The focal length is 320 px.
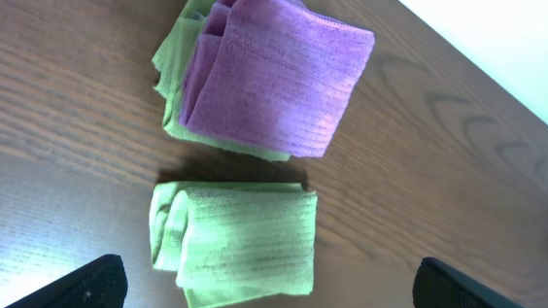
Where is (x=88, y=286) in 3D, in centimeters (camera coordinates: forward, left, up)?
(7.6, 4.6, -3.3)

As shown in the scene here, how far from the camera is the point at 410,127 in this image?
45.5cm

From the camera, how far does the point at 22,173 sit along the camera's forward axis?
24.7 cm

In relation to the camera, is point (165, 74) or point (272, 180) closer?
point (165, 74)

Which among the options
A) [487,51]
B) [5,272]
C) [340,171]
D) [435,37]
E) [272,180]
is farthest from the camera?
[487,51]

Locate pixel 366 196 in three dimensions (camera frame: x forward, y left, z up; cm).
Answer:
(41.6, -12.1, -5.6)

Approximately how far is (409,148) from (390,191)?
72mm

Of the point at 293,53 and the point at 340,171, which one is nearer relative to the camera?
the point at 293,53

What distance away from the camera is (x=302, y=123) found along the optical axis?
28.7cm

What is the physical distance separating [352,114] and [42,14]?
1.093ft

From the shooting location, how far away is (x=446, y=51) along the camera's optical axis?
19.50 inches

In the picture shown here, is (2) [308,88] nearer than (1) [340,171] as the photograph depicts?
Yes

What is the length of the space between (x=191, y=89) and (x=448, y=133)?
0.42 m

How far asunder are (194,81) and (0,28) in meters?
0.16

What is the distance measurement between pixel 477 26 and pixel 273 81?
0.41 metres

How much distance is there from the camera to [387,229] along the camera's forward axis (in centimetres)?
43.3

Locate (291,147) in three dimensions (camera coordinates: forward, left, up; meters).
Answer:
(0.297, -0.017, 0.006)

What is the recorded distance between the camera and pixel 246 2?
0.799ft

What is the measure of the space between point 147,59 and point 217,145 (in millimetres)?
102

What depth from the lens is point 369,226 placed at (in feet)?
1.37

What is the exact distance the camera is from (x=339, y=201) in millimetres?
395

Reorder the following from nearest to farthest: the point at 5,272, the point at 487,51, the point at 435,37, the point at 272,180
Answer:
the point at 5,272 → the point at 272,180 → the point at 435,37 → the point at 487,51

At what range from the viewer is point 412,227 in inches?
17.95
